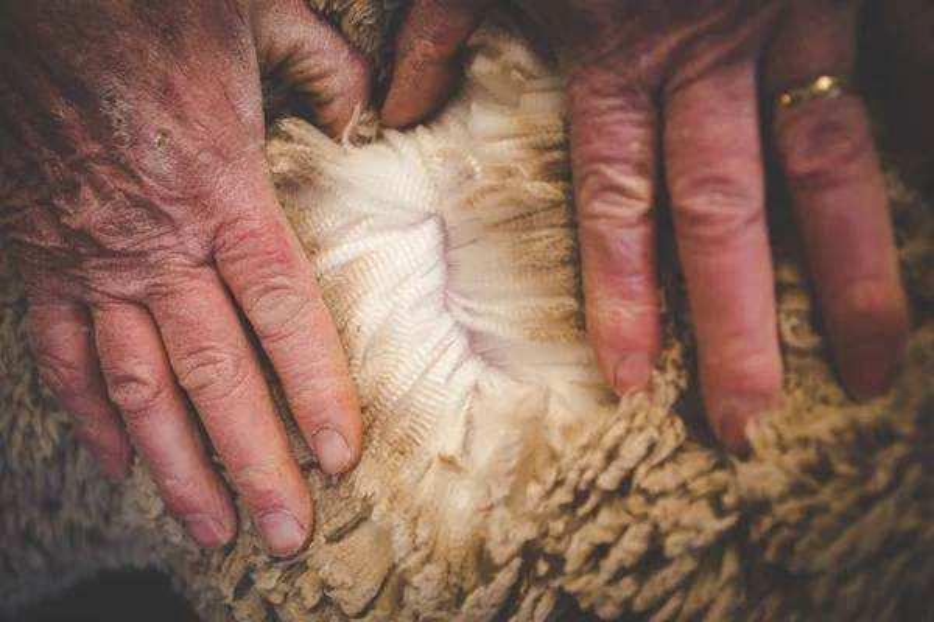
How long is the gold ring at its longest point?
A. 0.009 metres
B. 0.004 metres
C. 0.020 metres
C.
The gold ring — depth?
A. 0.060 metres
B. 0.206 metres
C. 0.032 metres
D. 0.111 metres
B.
